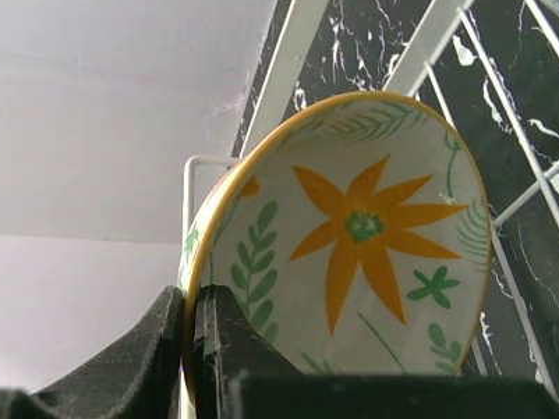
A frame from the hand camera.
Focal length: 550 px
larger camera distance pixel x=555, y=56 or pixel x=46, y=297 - pixel x=46, y=297
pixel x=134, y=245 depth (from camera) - 1060 millimetres
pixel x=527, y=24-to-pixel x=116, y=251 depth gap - 786 millimetres
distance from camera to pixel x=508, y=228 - 256 millimetres
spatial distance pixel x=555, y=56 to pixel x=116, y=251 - 922 millimetres
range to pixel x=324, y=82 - 489 millimetres
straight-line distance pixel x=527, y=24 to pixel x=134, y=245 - 909 millimetres
